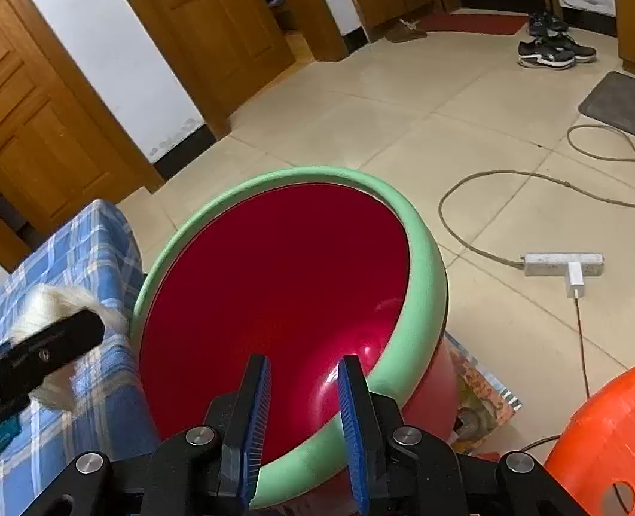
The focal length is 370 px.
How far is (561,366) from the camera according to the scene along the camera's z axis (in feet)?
1.85

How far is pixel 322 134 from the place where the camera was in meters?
1.46

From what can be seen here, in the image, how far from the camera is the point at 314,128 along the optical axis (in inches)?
60.33

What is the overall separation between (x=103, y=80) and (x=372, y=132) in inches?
49.73

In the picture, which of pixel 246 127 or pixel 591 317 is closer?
pixel 591 317

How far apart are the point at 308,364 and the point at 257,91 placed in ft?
7.11

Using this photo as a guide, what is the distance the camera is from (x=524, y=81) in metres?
1.20

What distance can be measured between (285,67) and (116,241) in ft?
7.59

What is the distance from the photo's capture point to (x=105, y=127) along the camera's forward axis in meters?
1.52

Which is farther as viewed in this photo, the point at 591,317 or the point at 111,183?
the point at 111,183

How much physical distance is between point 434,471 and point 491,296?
2.456ft

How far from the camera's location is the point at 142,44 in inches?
55.41

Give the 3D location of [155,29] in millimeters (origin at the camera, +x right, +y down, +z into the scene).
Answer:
(-769, -1109, 1407)

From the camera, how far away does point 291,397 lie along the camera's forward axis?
15.49 inches

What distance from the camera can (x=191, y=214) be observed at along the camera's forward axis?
1473 mm

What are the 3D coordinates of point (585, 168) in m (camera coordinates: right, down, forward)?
(0.760, -0.260, 0.824)

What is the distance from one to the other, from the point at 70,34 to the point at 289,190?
1710 mm

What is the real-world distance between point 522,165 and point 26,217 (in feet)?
8.32

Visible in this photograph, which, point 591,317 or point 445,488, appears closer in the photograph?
point 445,488

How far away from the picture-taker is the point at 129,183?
189.2cm

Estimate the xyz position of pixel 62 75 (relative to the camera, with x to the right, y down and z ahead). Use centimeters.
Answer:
(-121.1, -89.1, 130.1)

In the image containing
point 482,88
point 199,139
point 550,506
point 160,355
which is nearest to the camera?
point 550,506

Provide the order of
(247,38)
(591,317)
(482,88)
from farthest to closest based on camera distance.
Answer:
(247,38), (482,88), (591,317)
